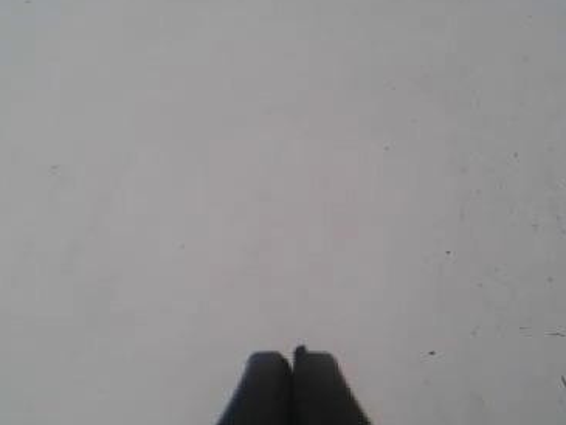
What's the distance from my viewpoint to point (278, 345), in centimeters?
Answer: 26.6 centimeters
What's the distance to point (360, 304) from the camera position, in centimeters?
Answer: 27.3 centimeters
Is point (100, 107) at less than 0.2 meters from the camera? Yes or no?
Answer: No
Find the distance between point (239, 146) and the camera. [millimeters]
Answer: 323 millimeters
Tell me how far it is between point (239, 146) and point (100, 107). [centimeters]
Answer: 7.1 centimeters
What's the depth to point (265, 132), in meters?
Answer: 0.327 meters
